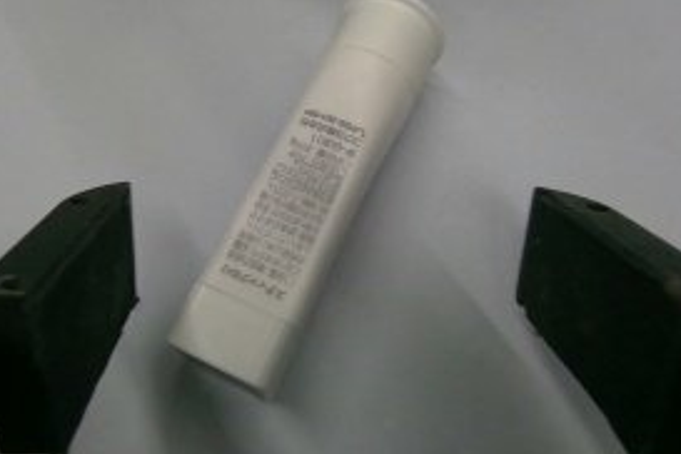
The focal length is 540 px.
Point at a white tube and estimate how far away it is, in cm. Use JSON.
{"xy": [250, 300], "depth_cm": 9.4}
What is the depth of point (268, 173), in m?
0.104
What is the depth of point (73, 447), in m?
0.101
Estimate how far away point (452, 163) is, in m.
0.128
